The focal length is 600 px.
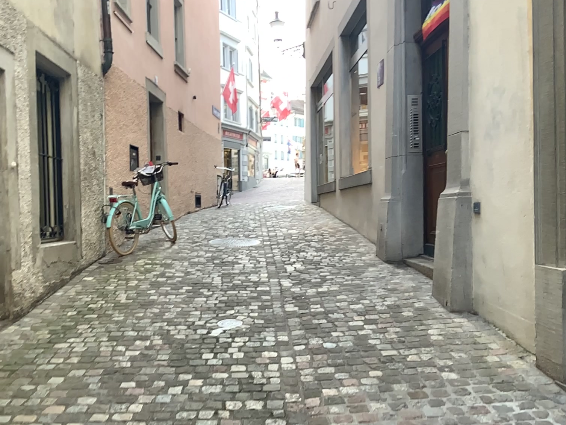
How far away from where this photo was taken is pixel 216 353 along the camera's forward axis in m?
3.76

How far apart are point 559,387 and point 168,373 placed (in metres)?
2.09

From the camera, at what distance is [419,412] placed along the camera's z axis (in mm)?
2880

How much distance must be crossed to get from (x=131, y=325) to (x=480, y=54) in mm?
3185

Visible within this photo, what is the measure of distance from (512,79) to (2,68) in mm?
3556

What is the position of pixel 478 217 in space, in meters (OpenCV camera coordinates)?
(1.40, 0.04, 4.41)

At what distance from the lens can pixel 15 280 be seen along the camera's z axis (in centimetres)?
452

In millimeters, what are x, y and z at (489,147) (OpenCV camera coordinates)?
(1405, -442, 4181)

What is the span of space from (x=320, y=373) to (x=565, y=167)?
1.71 metres

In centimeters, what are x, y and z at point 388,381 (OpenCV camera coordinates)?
(57, 91, 326)

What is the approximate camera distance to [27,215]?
15.5 ft

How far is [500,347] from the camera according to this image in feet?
12.2

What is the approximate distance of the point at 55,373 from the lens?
3397 millimetres

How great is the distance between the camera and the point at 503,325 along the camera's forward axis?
13.1ft

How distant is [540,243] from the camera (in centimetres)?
332

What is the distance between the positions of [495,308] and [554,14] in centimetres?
189

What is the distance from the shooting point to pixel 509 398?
118 inches
